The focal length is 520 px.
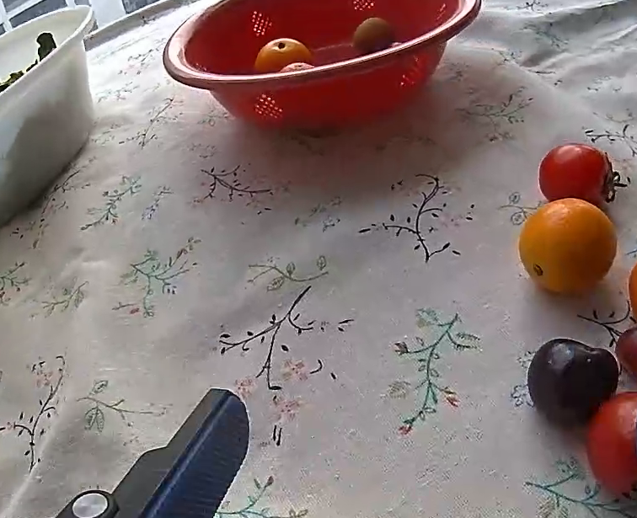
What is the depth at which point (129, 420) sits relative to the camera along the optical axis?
0.214m

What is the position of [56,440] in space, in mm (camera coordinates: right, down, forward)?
(-128, 82, 213)

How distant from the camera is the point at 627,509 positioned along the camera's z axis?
0.145 meters

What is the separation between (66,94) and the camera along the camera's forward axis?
14.13 inches

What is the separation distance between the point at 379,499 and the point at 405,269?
0.365 ft

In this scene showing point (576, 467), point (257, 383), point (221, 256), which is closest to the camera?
point (576, 467)

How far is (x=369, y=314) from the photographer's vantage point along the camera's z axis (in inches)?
9.19

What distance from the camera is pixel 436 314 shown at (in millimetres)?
225

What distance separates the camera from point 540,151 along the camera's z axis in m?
0.282

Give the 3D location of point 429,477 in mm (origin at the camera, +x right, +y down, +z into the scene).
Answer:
(38, 80, 177)

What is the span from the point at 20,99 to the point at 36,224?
0.299 feet

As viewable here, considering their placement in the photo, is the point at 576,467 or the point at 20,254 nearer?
the point at 576,467

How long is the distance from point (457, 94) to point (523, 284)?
0.171 metres

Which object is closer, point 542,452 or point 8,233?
point 542,452

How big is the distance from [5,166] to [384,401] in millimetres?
311

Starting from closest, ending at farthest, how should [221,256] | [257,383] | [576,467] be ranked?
[576,467], [257,383], [221,256]

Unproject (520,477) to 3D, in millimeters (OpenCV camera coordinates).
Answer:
(70, 80, 167)

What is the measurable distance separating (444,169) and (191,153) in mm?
176

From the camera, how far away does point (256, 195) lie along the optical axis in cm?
30.9

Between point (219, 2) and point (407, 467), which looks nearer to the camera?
point (407, 467)

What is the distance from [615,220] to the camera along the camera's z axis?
0.234 metres

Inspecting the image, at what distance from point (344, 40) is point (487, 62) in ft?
0.430

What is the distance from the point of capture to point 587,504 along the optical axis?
152mm
